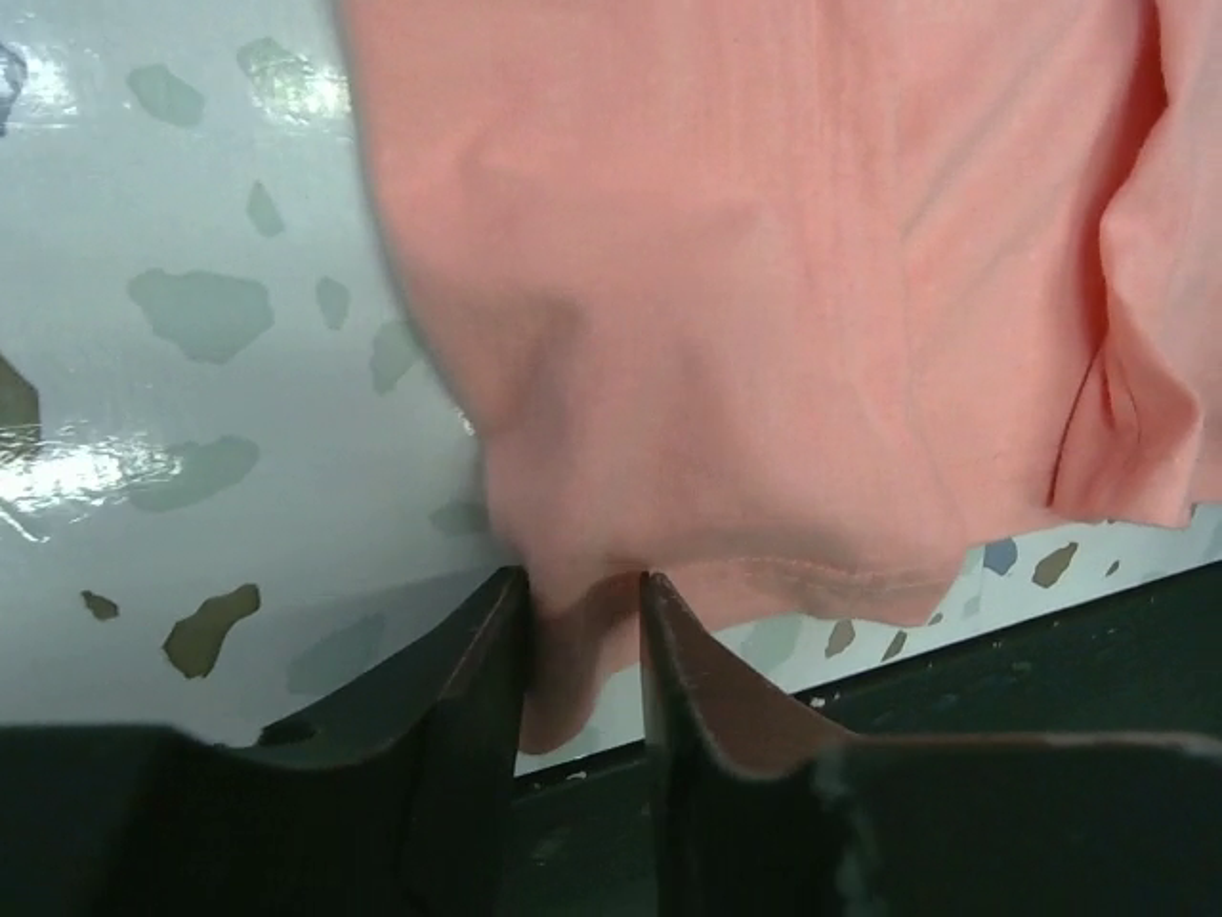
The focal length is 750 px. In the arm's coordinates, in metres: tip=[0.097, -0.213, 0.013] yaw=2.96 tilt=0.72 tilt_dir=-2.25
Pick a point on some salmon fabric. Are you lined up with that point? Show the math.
Salmon fabric: at (808, 297)
Going straight down, the gripper lands at: (582, 587)
Gap right in the image ~ 0.049 m
Gap up in the image ~ 0.057 m
Image right, in the arm's axes = (cos(yaw), sin(yaw)) = (cos(2.96), sin(2.96)) = (-0.984, 0.181)
Image up, in the arm's axes = (-sin(yaw), cos(yaw)) = (-0.181, -0.984)
Move = gap right * image right + gap up * image up = 0.049 * (-0.984, 0.181) + 0.057 * (-0.181, -0.984) = (-0.059, -0.047) m
Target = tip + move = (0.097, -0.213) + (-0.059, -0.047) = (0.038, -0.260) m
Distance to move = sqrt((-0.059)**2 + (-0.047)**2) = 0.075 m
Lined up (within 0.02 m)? 0.075 >= 0.02, so no
